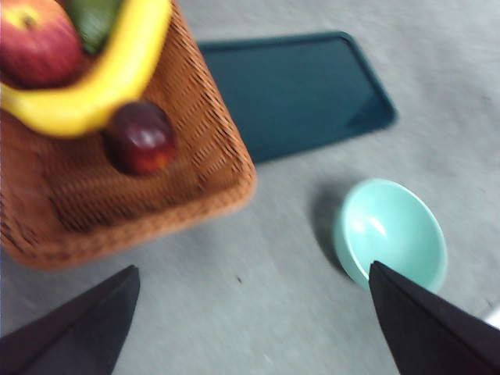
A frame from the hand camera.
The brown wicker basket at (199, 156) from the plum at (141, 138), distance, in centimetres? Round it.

Roughly 7 cm in a straight line.

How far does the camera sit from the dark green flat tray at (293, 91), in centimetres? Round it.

I'd estimate 45 cm.

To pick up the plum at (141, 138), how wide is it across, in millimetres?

I'd put it at 60 mm.

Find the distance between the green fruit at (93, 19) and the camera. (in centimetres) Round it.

It's 32 cm away.

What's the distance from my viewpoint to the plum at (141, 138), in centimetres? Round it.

Around 29 cm.

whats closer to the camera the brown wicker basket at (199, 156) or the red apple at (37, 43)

The red apple.

